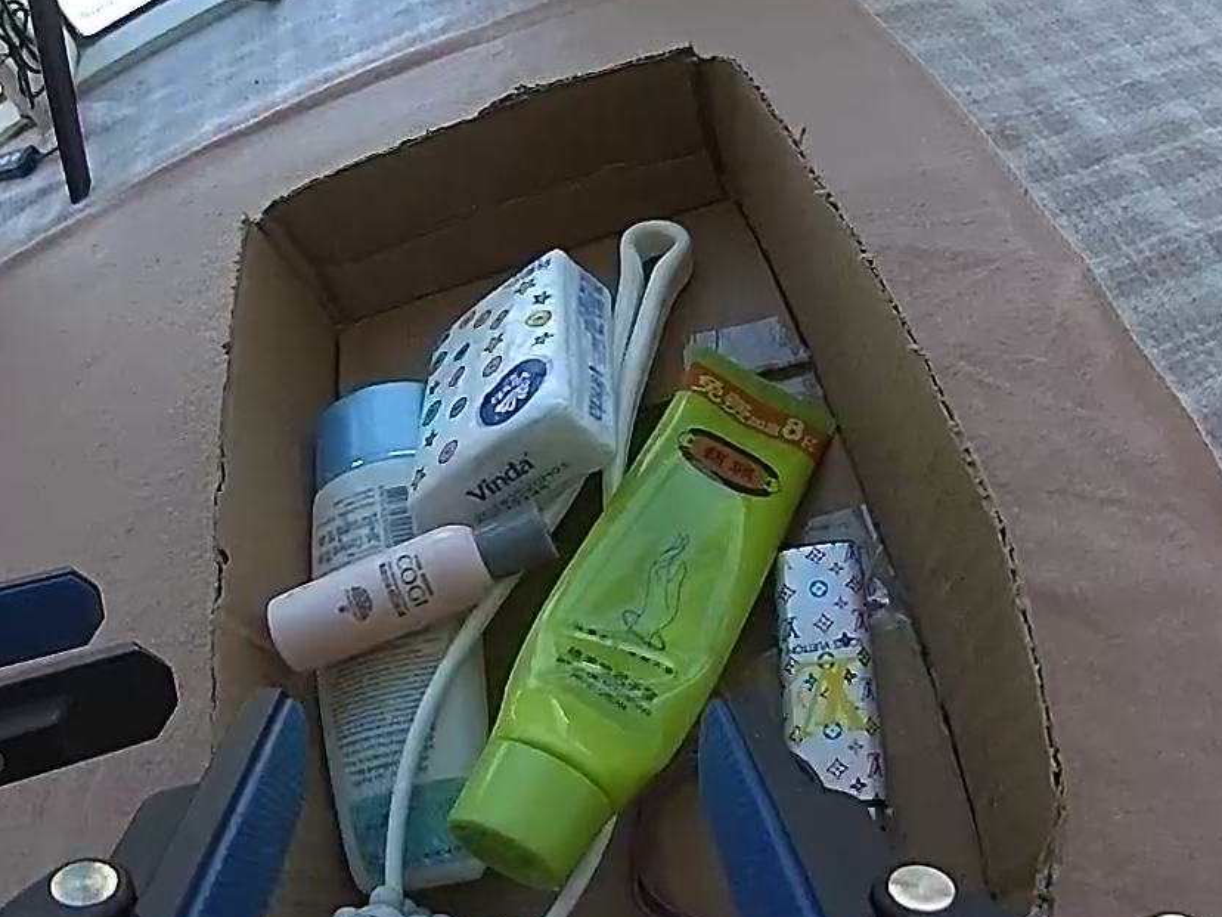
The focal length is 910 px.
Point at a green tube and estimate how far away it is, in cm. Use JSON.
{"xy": [622, 659], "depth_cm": 19.2}
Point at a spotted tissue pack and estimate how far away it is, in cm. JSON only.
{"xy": [514, 412], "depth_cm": 21.6}
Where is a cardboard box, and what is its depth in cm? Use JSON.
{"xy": [366, 259], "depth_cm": 31.7}
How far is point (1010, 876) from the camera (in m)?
0.157
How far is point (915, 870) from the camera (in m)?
0.077
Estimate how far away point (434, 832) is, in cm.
20.3
